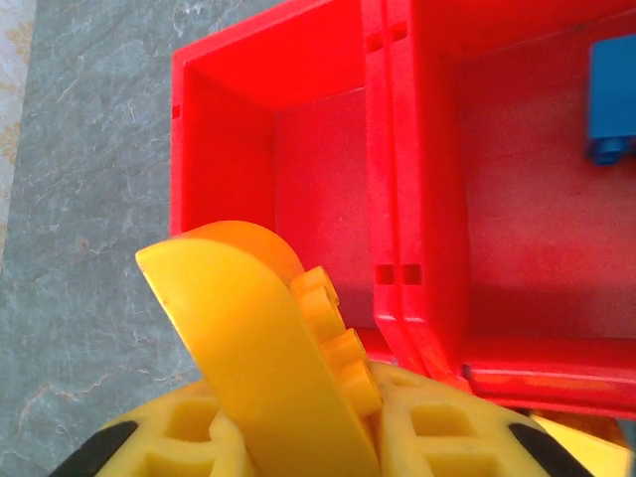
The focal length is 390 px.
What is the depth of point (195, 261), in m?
0.06
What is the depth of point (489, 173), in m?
0.19
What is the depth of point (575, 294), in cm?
17.2
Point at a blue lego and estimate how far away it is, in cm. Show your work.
Position in the image: (612, 70)
Edges: (612, 39), (612, 163)
Apparent size = 163 − 39 = 124 px
True size ≈ 4.8 cm
Depth = focal length × true size / apparent size = 390 × 4.8 / 124 = 15.1 cm
